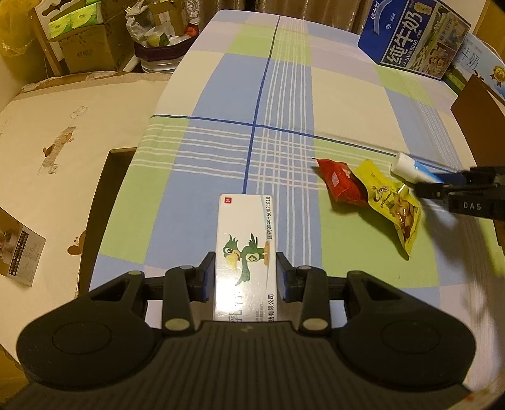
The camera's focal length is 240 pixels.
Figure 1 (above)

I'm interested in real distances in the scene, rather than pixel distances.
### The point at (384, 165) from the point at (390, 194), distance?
6.0 centimetres

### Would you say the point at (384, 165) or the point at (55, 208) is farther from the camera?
The point at (55, 208)

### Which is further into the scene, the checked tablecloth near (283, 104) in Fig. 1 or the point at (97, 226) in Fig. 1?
The point at (97, 226) in Fig. 1

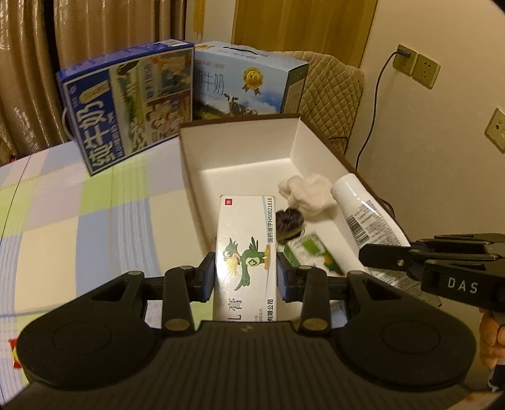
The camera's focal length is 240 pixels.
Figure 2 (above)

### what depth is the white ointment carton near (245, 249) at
14.3 centimetres

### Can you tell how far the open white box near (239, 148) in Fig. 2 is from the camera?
46.1 centimetres

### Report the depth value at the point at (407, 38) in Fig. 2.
48.4 centimetres

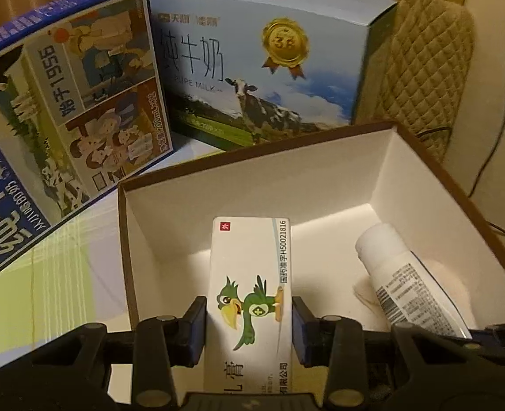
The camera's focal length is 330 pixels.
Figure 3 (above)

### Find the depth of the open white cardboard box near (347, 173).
30.7 centimetres

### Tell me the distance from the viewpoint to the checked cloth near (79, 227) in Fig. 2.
34.4 centimetres

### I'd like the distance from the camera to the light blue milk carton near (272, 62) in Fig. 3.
29.1 centimetres

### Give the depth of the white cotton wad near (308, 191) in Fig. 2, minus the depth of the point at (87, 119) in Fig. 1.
-24.4 centimetres

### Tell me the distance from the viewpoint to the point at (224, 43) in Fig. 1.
36.1 centimetres

